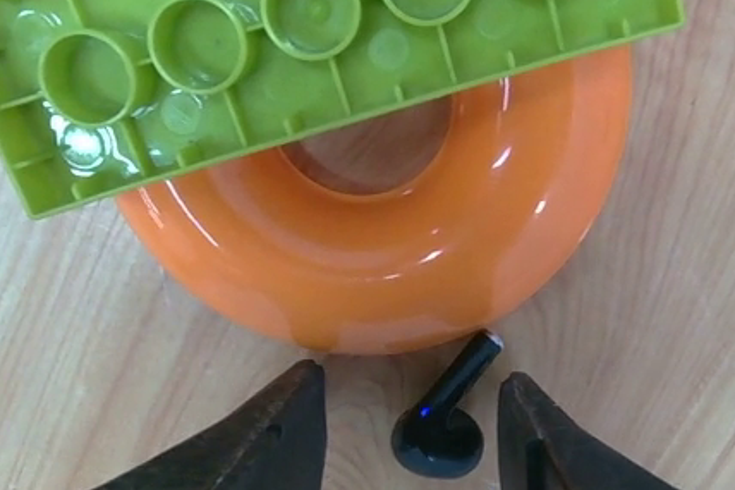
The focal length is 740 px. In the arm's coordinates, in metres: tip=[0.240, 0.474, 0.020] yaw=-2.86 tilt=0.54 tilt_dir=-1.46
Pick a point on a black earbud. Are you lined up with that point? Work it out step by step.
Black earbud: pixel (438, 434)
Spot straight below the gripper: (408, 376)
Offset right in the picture ~ 0.005 m
Offset up in the picture ~ -0.010 m
Picture right, in the arm's axes = (cos(yaw), sin(yaw)) = (cos(-2.86), sin(-2.86)) = (-0.961, -0.278)
Picture up, in the arm's axes = (-sin(yaw), cos(yaw)) = (0.278, -0.961)
Move = offset right * picture right + offset up * picture up = 0.005 * (-0.961, -0.278) + (-0.010) * (0.278, -0.961) = (-0.008, 0.008) m
Goal = tip + move = (0.240, 0.474) + (-0.008, 0.008) = (0.232, 0.482) m
Length of the move = sqrt((-0.008)**2 + 0.008**2) = 0.011 m
Lined up (within 0.02 m)? 0.011 < 0.02, so yes
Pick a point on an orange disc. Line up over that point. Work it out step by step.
Orange disc: pixel (347, 272)
Spot straight below the gripper: (408, 376)
Offset right in the picture ~ -0.011 m
Offset up in the picture ~ 0.027 m
Picture right, in the arm's axes = (cos(yaw), sin(yaw)) = (cos(-2.86), sin(-2.86)) = (-0.961, -0.278)
Picture up, in the arm's axes = (-sin(yaw), cos(yaw)) = (0.278, -0.961)
Move = offset right * picture right + offset up * picture up = -0.011 * (-0.961, -0.278) + 0.027 * (0.278, -0.961) = (0.018, -0.023) m
Goal = tip + move = (0.240, 0.474) + (0.018, -0.023) = (0.258, 0.451) m
Length of the move = sqrt(0.018**2 + (-0.023)**2) = 0.029 m
Lined up to begin with (within 0.02 m)? 0.029 >= 0.02, so no
